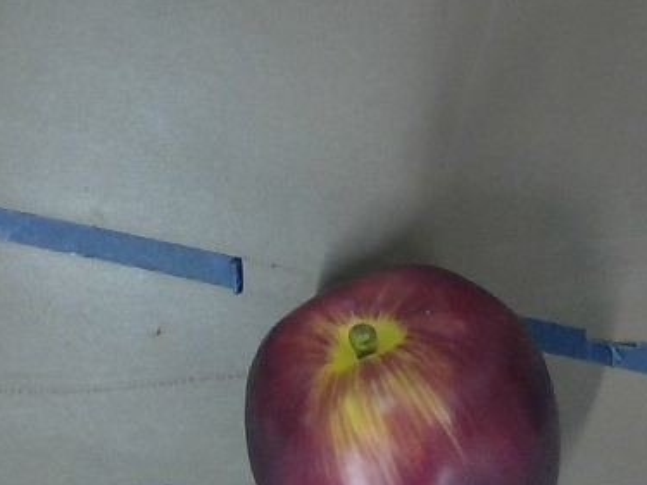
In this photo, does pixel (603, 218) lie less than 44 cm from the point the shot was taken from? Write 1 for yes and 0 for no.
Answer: 1
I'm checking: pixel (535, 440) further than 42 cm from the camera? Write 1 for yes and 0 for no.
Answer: 0
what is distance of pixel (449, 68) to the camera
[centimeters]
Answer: 21.0
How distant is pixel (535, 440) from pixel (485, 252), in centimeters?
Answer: 6.2
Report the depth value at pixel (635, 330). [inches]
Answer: 9.0
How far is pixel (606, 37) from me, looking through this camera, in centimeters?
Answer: 20.3
